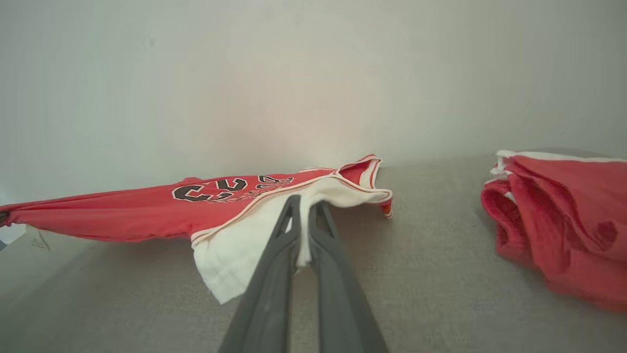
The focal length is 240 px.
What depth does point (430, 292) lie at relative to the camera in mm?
182

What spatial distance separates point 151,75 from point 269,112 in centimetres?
24.8

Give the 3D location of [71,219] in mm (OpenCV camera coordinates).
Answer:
(-237, 25, 230)

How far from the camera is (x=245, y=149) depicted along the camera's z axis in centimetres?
53.7

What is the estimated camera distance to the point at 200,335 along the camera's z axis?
0.634 feet

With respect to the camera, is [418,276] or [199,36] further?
[199,36]

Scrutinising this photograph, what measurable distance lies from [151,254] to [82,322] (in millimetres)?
89

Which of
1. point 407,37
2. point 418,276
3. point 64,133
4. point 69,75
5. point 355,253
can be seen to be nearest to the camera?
point 418,276

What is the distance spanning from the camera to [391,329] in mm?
167

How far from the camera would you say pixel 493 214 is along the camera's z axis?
0.20m

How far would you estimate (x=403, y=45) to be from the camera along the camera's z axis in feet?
1.24

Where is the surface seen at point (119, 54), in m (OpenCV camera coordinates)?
(-0.380, -0.275, 0.463)

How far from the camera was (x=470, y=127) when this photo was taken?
0.43 metres

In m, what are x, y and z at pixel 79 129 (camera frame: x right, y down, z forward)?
(-0.584, -0.161, 0.587)

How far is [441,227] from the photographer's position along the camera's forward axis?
0.23 m

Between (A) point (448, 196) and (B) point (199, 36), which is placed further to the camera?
(B) point (199, 36)

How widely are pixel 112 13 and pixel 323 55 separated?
0.39m

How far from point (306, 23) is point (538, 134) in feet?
1.45

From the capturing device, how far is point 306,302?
197mm

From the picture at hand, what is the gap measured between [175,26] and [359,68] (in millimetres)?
333

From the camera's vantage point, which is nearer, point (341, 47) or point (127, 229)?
point (127, 229)

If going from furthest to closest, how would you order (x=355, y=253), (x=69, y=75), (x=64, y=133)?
(x=64, y=133) → (x=69, y=75) → (x=355, y=253)

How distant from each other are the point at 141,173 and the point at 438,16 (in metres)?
0.73
